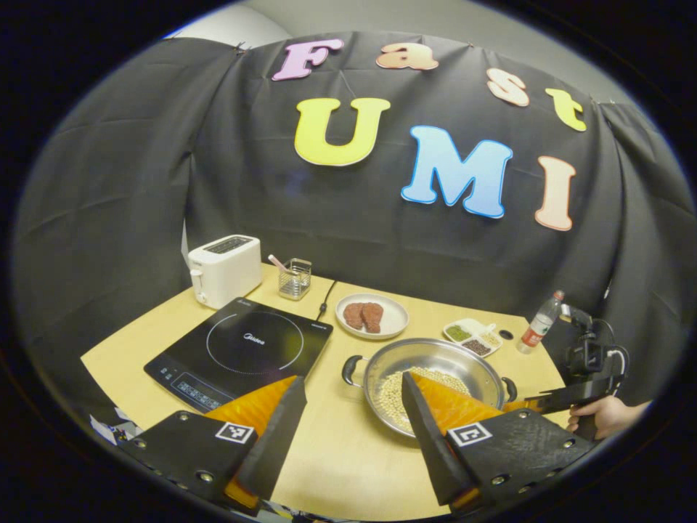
1. how much farther is the white toaster located at [224, 267] compared to the cooktop located at [240, 349]
152 mm
2. For this image, is the camera closer to the spot at pixel [332, 259] or not, when compared with the pot located at [443, 356]?
no
3. i need the depth for the spot at pixel [260, 110]
710 mm
4. Say the depth of the spot at pixel [519, 315].
775 mm
5. Give the 3D distance separating the spot at pixel [332, 259] and the pot located at [443, 356].
568 mm
6. Any idea how far the white toaster located at [224, 267] is from the cooktop located at [240, 349]?
263 mm
7. Check if the spot at pixel [312, 255] is closer to camera than the spot at pixel [483, 225].
no
